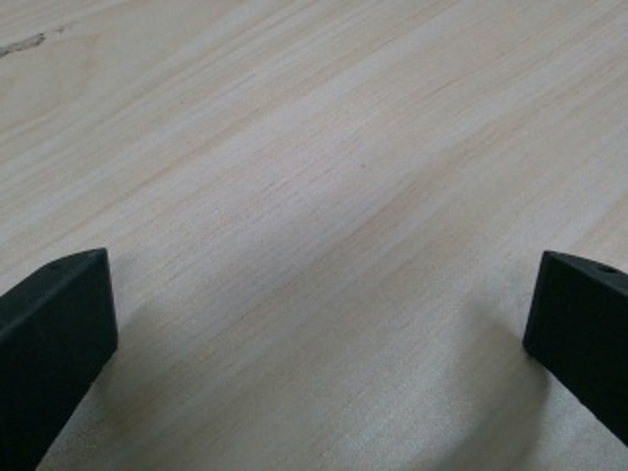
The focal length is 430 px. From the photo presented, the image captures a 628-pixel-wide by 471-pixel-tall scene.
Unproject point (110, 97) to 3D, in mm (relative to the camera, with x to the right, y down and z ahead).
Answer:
(-64, -44, 130)

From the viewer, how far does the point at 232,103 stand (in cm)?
13.1

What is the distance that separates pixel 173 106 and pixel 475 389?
113 millimetres

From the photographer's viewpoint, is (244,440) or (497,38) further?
(497,38)

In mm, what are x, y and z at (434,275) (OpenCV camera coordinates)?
(30, 10, 109)

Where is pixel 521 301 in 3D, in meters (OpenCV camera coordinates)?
(0.050, 0.016, 0.107)

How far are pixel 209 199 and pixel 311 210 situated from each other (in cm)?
2.8

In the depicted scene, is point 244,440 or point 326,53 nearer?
point 244,440

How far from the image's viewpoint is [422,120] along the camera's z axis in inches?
5.20

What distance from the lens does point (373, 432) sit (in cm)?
9.2

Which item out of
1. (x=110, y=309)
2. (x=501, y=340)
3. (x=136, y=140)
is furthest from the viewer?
(x=136, y=140)

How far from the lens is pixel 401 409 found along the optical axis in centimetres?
9.4

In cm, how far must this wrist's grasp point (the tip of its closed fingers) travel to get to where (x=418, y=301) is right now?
2.7

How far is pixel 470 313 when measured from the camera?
0.346ft

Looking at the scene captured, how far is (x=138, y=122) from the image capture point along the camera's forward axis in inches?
4.95

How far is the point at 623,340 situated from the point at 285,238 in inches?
2.81

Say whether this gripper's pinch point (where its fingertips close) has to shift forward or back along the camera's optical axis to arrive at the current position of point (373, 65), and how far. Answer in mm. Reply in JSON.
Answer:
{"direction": "forward", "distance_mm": 28}

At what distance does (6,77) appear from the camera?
13.1 centimetres

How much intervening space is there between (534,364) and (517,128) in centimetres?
7.0

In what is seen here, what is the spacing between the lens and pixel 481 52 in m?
0.148

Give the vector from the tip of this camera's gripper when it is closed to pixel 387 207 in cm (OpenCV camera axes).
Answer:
(1.9, -1.5, 0.4)

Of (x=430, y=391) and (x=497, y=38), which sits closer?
(x=430, y=391)

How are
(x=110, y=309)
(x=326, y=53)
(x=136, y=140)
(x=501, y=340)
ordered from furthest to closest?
1. (x=326, y=53)
2. (x=136, y=140)
3. (x=501, y=340)
4. (x=110, y=309)

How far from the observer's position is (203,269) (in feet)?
0.347

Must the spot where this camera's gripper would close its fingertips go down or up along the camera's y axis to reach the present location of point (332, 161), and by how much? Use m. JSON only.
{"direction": "up", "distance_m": 0.029}

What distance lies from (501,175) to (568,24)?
0.075m

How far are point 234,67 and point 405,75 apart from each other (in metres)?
0.056
